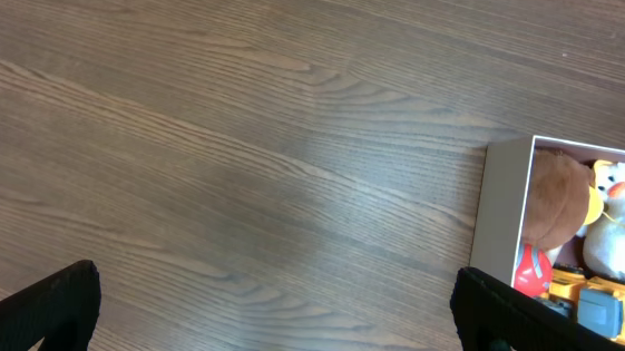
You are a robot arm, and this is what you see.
What direction, left or right, puts the gripper in line with the brown plush @ (x=560, y=177)?
=> Right
my fingertips and the red ball @ (x=534, y=266), less than 87 centimetres apart? Answer yes or no.
=> Yes
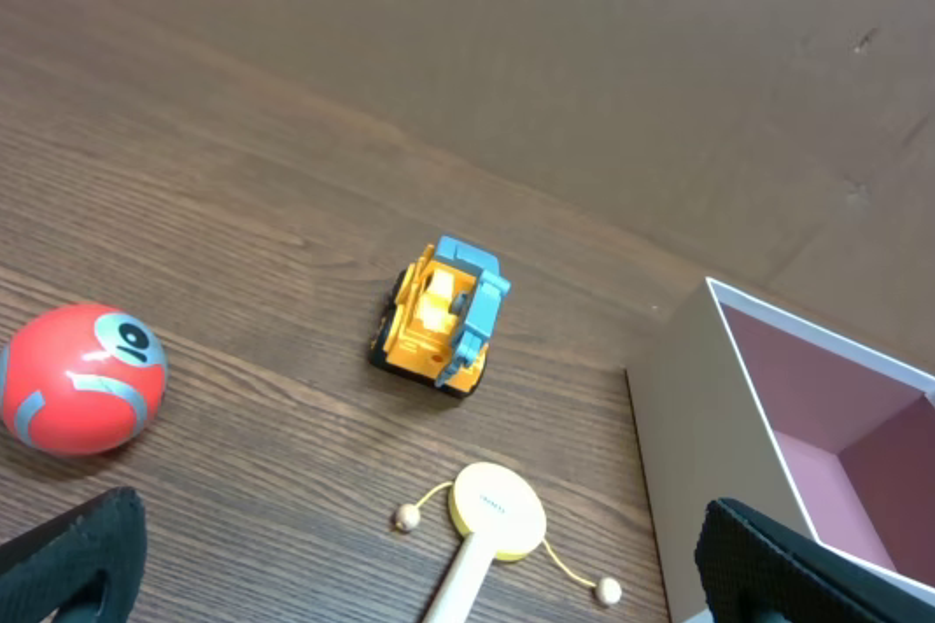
What direction, left or right, puts the gripper in line with the red ball @ (x=83, y=359)?
=> Left
my fingertips and the yellow toy @ (x=429, y=343), less than 40 centimetres apart? Answer yes or no.
=> Yes
